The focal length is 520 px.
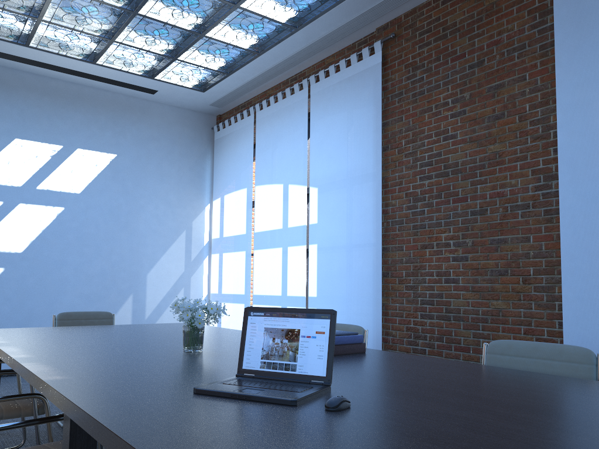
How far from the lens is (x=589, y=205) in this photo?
145 inches

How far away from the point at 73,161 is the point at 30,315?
217 cm

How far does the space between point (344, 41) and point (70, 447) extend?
5.27m

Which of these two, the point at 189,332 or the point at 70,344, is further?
the point at 70,344

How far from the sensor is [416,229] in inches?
198

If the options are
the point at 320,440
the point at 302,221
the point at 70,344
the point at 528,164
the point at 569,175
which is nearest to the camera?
the point at 320,440

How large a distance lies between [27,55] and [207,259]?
373cm

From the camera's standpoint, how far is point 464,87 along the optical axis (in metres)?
4.68

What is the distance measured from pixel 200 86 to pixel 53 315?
4.04m

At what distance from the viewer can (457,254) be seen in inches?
183

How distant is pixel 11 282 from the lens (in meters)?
6.68

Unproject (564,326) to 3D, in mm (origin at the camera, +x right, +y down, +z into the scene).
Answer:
(1927, 591, 3765)

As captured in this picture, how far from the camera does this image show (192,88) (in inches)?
293

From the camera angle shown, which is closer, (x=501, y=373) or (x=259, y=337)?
(x=259, y=337)

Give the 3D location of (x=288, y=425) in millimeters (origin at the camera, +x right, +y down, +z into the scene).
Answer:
(-28, 468, 1341)

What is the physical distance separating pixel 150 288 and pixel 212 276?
98cm

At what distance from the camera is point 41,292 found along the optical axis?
271 inches

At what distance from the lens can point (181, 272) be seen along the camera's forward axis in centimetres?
808

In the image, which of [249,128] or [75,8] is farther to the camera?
[249,128]

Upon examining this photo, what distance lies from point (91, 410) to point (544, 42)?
4.19m

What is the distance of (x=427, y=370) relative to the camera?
2279 mm

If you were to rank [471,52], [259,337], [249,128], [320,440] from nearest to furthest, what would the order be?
[320,440] < [259,337] < [471,52] < [249,128]

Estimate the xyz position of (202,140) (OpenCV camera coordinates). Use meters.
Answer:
(-1.58, -1.70, 8.42)
